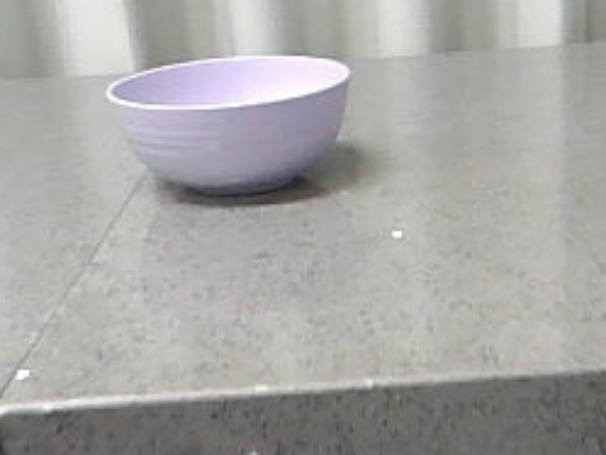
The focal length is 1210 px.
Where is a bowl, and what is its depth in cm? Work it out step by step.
Location: (220, 125)
Edge pixels: (122, 125), (339, 125)
Span in the image = 339 - 122 = 217 px
Real span ≈ 11.2 cm
Distance = focal length · real span / span in the image = 1210 · 11.2 / 217 = 62.5 cm
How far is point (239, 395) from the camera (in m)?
0.44
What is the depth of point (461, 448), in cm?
45.2
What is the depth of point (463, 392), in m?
0.44
